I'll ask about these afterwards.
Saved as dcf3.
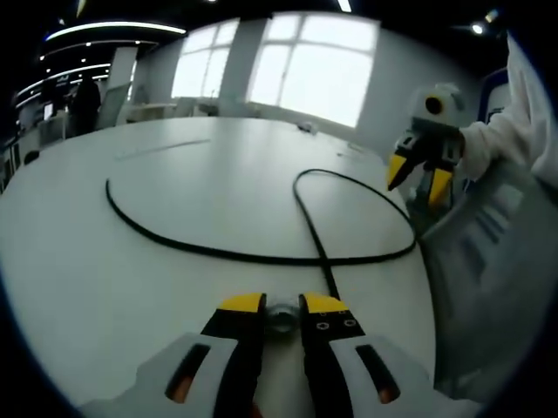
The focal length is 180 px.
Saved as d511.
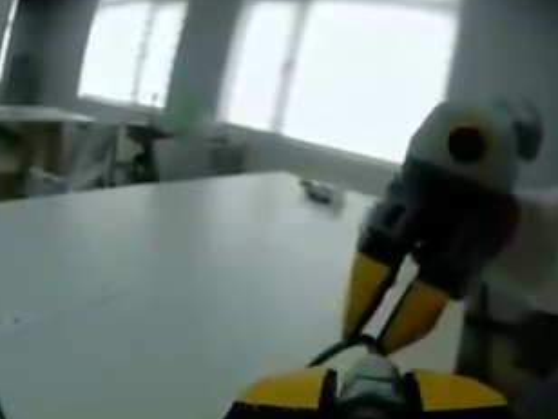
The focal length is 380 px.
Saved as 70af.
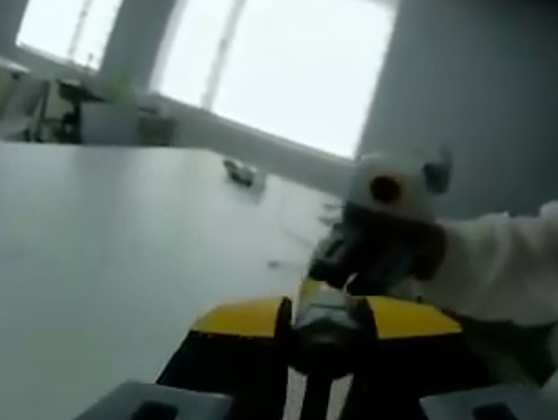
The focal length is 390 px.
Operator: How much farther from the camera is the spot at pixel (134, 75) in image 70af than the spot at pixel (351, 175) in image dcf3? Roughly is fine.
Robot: 2383 mm
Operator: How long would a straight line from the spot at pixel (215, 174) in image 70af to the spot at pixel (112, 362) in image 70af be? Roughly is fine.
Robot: 1378 mm
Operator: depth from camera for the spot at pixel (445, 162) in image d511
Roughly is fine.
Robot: 225 mm
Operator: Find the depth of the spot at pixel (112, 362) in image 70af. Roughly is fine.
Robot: 452 mm
